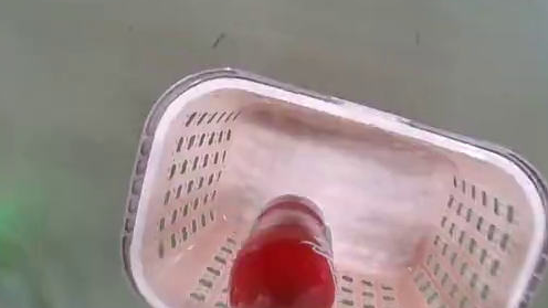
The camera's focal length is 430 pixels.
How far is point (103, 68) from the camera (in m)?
0.472
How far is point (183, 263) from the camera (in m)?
0.393
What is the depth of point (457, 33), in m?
0.426
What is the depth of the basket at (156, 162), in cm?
31.3
